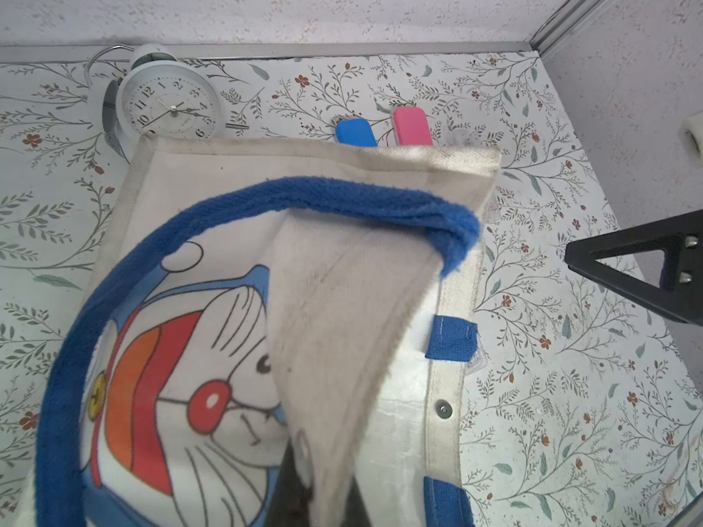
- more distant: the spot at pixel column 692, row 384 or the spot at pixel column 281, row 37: the spot at pixel column 692, row 384
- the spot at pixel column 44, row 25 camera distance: 317 millimeters
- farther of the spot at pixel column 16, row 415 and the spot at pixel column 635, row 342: the spot at pixel column 635, row 342
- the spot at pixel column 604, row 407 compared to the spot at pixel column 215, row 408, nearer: the spot at pixel column 215, row 408
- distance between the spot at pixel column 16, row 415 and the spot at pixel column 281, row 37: 496 millimeters
